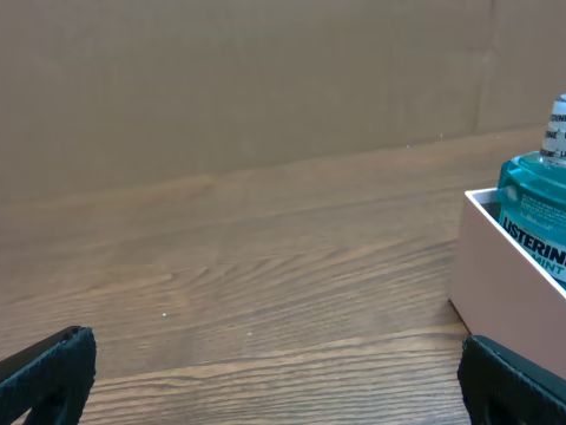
To line up with the bottle located at x=564, y=207, the gripper must shift right.
The bottle located at x=564, y=207 appears at a camera distance of twenty-one centimetres.
